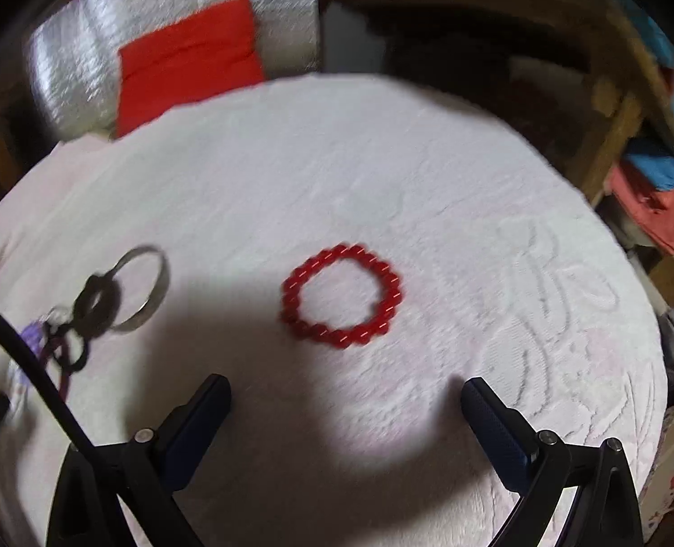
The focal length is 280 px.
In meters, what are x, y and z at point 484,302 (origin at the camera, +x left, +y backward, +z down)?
(-0.079, -0.132, 0.014)

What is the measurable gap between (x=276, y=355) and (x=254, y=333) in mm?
16

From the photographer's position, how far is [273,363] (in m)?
0.12

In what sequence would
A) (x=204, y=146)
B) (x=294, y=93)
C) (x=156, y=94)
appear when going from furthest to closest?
(x=156, y=94)
(x=294, y=93)
(x=204, y=146)

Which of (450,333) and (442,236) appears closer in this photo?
(450,333)

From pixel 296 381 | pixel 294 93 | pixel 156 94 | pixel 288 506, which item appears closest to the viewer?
pixel 288 506

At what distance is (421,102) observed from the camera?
1.064 ft

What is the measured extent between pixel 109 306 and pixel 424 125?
335 millimetres

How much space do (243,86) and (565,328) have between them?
741 millimetres

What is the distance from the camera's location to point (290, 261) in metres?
0.15

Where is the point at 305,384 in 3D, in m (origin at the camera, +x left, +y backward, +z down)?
(0.014, -0.110, 0.047)

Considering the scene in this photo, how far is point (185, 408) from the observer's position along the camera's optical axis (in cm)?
7.6

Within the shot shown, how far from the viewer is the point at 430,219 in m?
0.17

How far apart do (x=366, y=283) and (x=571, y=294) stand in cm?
13.9

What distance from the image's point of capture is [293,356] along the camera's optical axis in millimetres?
119

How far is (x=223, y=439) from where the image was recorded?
94mm

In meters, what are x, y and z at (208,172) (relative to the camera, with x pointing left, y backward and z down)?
(0.114, -0.216, -0.092)

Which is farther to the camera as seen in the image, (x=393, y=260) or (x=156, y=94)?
(x=156, y=94)

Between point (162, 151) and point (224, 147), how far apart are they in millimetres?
111

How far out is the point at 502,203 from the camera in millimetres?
184

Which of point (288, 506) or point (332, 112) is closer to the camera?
point (288, 506)

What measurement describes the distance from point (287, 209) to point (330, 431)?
0.14 metres

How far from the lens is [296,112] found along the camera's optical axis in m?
0.29
